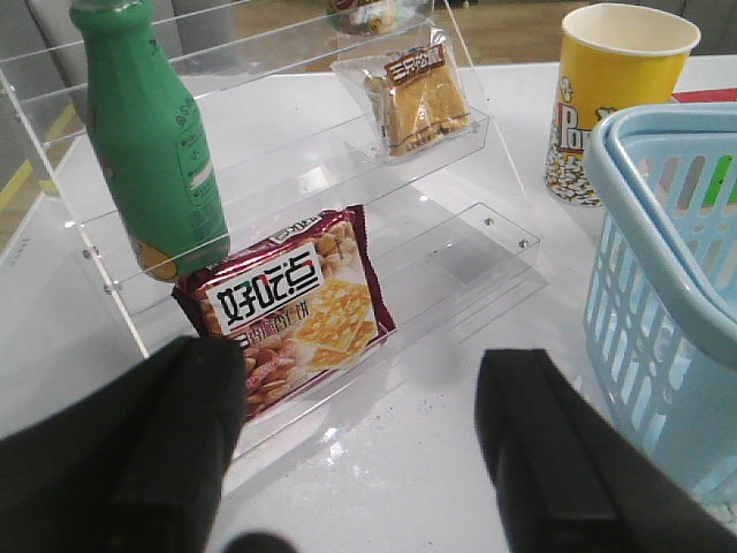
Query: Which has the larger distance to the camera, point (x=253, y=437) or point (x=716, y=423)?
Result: point (x=253, y=437)
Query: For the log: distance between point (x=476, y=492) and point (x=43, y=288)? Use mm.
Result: 430
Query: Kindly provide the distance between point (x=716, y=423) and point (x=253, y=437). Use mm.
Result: 294
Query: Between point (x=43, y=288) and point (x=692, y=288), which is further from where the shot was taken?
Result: point (x=43, y=288)
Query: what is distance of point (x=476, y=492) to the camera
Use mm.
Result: 381
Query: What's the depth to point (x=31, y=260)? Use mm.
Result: 567
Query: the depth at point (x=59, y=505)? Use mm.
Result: 67
